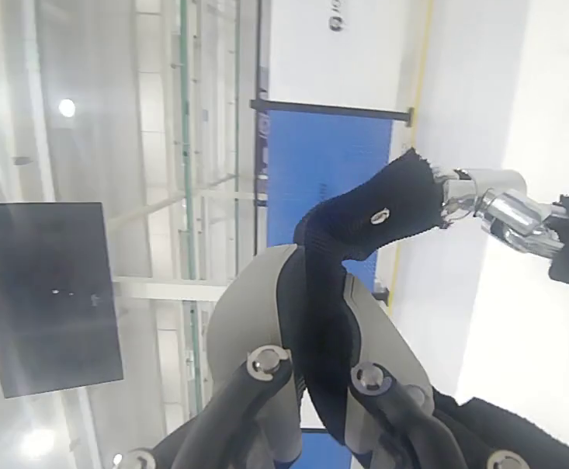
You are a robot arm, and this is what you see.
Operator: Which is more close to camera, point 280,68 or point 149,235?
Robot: point 280,68
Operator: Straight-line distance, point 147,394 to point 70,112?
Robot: about 358 centimetres
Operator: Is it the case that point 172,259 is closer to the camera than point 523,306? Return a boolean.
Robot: false
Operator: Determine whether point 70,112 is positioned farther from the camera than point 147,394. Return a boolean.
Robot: false
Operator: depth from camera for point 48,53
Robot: about 402 centimetres
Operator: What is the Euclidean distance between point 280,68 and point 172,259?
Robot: about 323 centimetres
